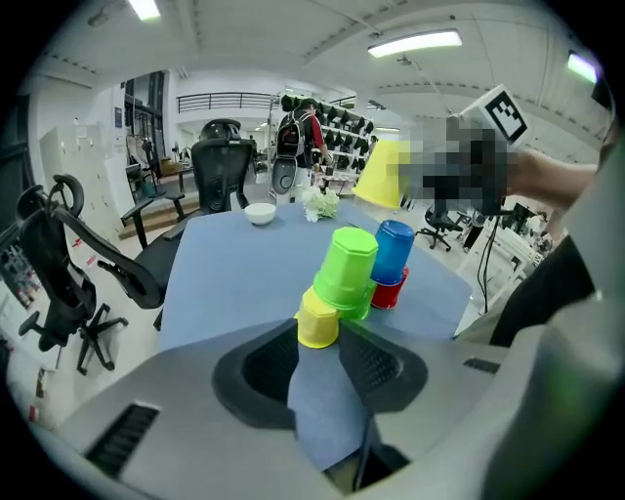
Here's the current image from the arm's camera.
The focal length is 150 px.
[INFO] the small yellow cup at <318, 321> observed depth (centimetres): 16.3
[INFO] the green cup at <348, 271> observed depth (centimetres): 14.3
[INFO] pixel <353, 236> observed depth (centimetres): 14.9
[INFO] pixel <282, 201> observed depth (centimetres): 200.1
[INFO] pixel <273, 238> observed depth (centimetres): 40.6
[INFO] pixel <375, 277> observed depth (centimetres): 20.3
